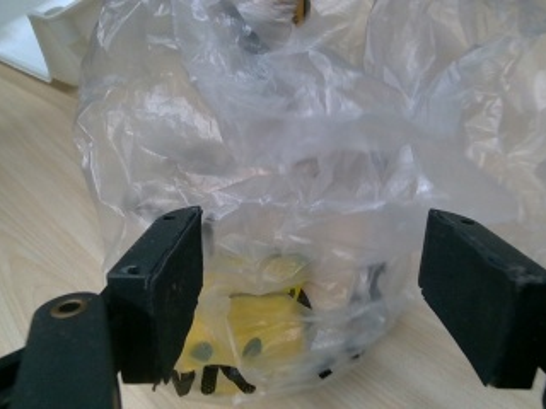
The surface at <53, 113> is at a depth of 36.3 centimetres.
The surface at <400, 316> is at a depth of 18.7 centimetres.
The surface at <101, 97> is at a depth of 23.0 centimetres.
